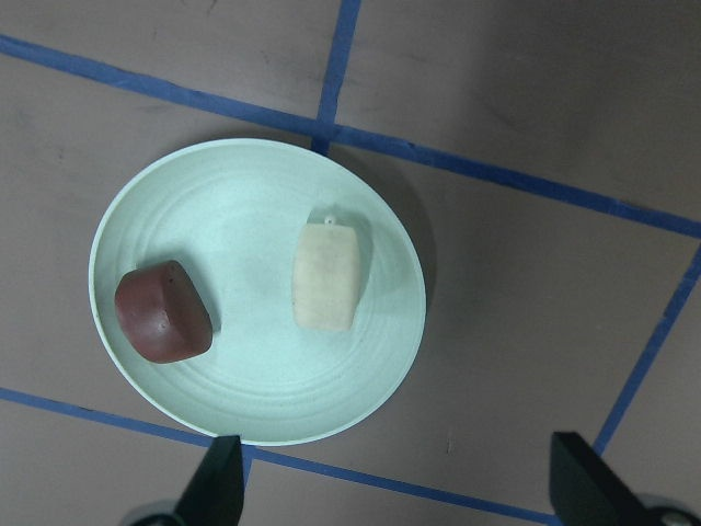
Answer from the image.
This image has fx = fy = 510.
point (119, 140) z distance from camera - 29.5 centimetres
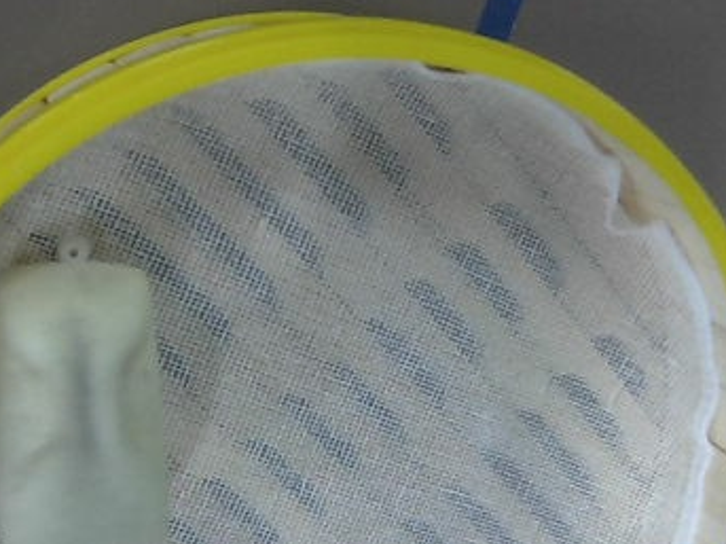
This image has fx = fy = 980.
point (578, 517) z distance from camera - 27.8 centimetres
